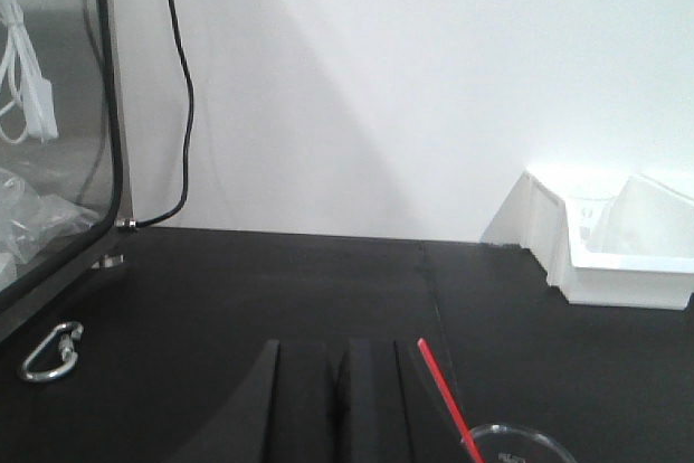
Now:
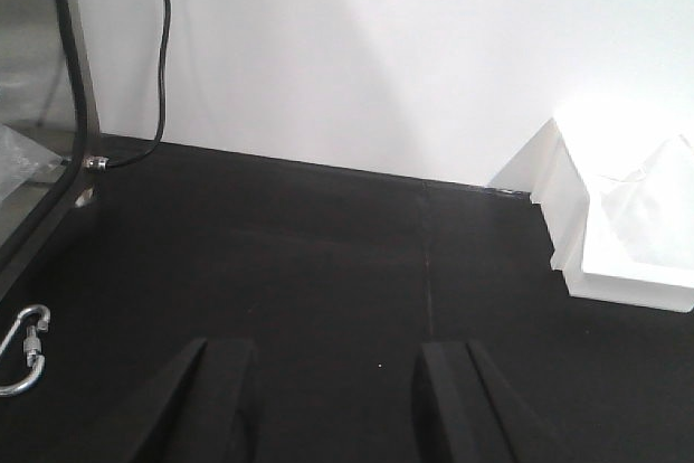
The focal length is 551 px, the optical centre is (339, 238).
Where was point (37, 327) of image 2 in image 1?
[71, 335]
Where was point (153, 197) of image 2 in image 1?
[176, 259]
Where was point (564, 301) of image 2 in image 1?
[565, 307]
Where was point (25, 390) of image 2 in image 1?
[59, 377]
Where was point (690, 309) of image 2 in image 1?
[684, 306]
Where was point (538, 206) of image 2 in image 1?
[527, 250]
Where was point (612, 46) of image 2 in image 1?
[562, 105]
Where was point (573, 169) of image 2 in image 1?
[549, 195]
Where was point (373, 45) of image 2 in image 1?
[363, 123]
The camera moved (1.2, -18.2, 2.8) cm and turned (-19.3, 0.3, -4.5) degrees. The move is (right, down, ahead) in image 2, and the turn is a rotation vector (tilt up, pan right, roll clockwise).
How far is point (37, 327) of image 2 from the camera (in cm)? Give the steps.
In image 1: (71, 335)
Lens distortion: small
Without the rotation = (71, 335) rotated by (19.3, -0.3, 4.5) degrees = (67, 126)
Shift in y = 126 − 327 = -201 px
Pixels from centre = 126 − 238 = -112 px
Depth = (focal length × move down − pixels from centre × move ahead) ÷ shift = (551 × (-18.2) − (-112) × 2.8) ÷ (-201) = (-10028.2 − (-313.6)) ÷ (-201) = -9714.6 ÷ (-201) = 48.3 cm
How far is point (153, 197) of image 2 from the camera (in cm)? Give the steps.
In image 1: (176, 259)
Lens distortion: small
Without the rotation = (176, 259) rotated by (19.3, -0.3, 4.5) degrees = (171, 54)
Shift in y = 54 − 197 = -143 px
Pixels from centre = 54 − 238 = -184 px
Depth = (focal length × move down − pixels from centre × move ahead) ÷ shift = (551 × (-18.2) − (-184) × 2.8) ÷ (-143) = (-10028.2 − (-515.2)) ÷ (-143) = -9513 ÷ (-143) = 66.5 cm
